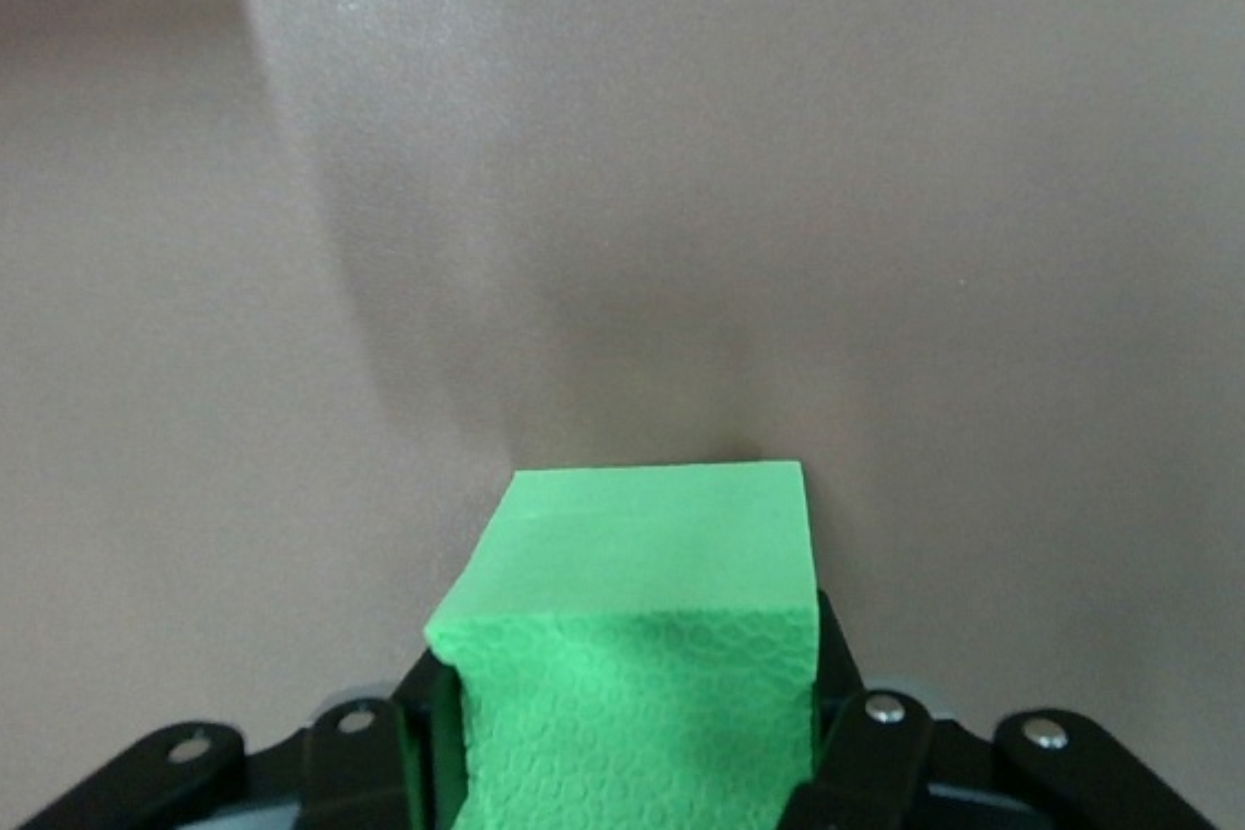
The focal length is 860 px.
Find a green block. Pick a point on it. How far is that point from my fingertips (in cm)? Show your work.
Where the fingertips would meet: pixel (645, 629), depth ≈ 16.4 cm
Green block: pixel (624, 629), depth ≈ 12.8 cm
Ahead = object depth - fingertip depth = 12.8 - 16.4 = -3.6 cm
Right of the fingertips ≈ -0.1 cm
Down from the fingertips ≈ -1.3 cm
Distance = √(ahead² + right² + down²) = √((-3.6)² + (-0.1)² + (-1.3)²) = 3.8 cm
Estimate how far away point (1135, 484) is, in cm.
18.8
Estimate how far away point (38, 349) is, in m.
0.170
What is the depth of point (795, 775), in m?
0.127
